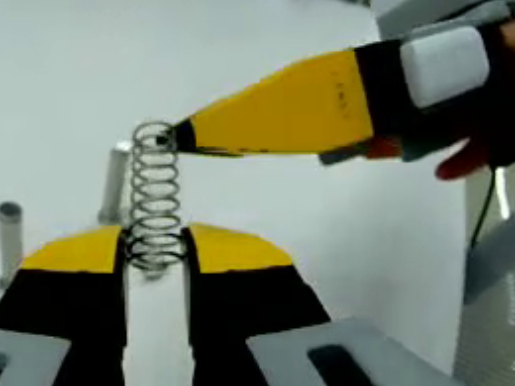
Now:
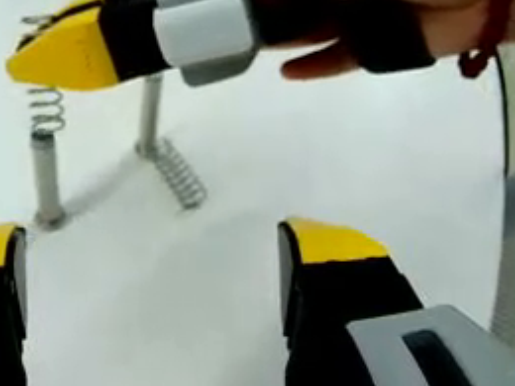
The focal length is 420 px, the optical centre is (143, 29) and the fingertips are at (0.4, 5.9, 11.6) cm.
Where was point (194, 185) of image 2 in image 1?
[155, 259]
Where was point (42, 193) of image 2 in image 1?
[6, 261]
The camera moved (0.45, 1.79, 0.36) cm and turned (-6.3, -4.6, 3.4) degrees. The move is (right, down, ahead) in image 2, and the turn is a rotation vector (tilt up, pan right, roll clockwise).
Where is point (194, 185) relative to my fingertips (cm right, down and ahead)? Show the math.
Match in image 1: (155, 259)
Lens distortion: too large to triangulate
Depth ~ 22.8 cm
Right of the camera ~ 2.9 cm
Down from the camera ~ 8.9 cm
Offset = (right, down, depth) - fingertips = (2.9, 8.9, 22.8) - (0.4, 5.9, 11.6) = (2.5, 3.0, 11.2) cm
Between the fingers? no
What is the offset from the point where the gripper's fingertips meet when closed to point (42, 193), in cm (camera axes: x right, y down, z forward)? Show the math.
Match in image 1: (6, 261)
Lens distortion: too large to triangulate
Depth ~ 19.1 cm
Right of the camera ~ -5.0 cm
Down from the camera ~ 8.0 cm
Offset = (right, down, depth) - fingertips = (-5.0, 8.0, 19.1) - (0.4, 5.9, 11.6) = (-5.4, 2.1, 7.5) cm
Between the fingers? no
